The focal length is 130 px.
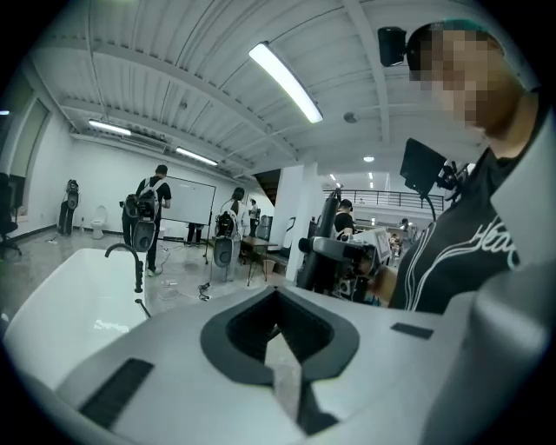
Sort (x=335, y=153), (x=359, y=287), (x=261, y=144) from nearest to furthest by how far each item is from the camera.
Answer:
(x=359, y=287) → (x=335, y=153) → (x=261, y=144)

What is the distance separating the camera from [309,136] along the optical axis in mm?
2119

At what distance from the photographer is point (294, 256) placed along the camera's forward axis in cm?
252.1

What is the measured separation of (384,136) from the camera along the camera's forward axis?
1407 mm

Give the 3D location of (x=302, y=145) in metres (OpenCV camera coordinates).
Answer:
(0.560, -1.613, 2.482)

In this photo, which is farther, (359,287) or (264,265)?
(264,265)

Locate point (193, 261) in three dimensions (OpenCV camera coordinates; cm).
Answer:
(-171.5, 80.3, 240.5)

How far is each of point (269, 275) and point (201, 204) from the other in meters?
2.040

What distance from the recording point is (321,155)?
239.4 cm

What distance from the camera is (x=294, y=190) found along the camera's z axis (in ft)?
10.457

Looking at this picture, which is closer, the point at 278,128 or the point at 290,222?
the point at 278,128

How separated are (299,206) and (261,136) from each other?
162.9 cm

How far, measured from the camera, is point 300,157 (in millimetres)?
2716

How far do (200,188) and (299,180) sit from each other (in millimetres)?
2271

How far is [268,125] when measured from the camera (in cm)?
200.6

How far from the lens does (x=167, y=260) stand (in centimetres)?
205.9

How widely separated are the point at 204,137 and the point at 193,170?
1608 mm
